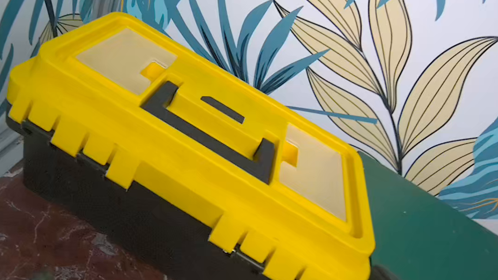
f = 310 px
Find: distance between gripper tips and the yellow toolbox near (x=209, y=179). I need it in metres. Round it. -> 0.17 m
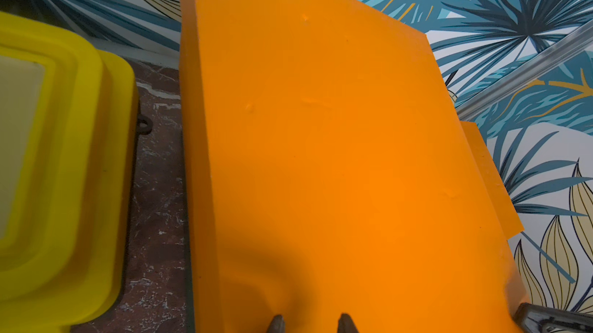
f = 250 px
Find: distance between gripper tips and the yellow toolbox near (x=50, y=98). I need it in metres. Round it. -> 0.18 m
